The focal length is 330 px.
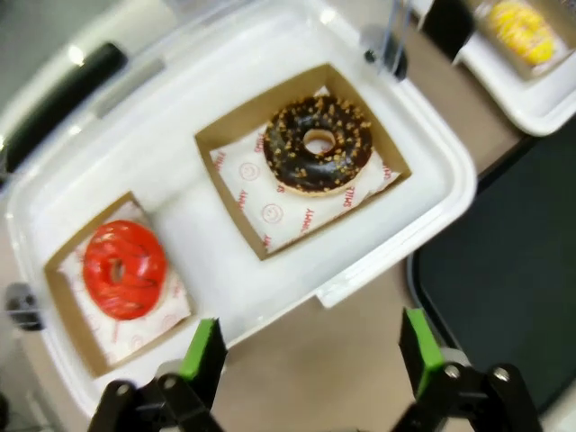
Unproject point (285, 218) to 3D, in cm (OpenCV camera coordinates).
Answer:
(-0.2, -0.2, 27.7)

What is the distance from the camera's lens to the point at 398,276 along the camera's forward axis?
0.888 ft

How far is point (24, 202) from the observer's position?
0.310m

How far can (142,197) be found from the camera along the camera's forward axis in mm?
300

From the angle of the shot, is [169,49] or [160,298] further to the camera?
[169,49]

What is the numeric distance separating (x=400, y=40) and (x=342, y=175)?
0.410ft

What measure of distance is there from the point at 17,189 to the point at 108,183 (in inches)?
5.50

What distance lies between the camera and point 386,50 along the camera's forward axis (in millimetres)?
240

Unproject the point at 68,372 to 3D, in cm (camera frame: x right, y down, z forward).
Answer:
(-22.6, 15.6, 25.8)

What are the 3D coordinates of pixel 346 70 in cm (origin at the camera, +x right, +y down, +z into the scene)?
(5.9, -14.9, 29.8)

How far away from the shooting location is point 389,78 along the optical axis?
0.894ft

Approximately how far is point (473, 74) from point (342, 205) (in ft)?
0.710

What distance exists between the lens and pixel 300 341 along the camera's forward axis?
271 millimetres

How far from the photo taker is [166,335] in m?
0.268

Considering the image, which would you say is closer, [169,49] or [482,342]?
[482,342]

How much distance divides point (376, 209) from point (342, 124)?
0.252ft

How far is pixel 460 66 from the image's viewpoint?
0.968ft

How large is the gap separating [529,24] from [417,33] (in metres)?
0.149

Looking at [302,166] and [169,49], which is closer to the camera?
[302,166]

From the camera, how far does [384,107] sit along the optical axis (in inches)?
11.20

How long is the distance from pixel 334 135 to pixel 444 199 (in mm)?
110
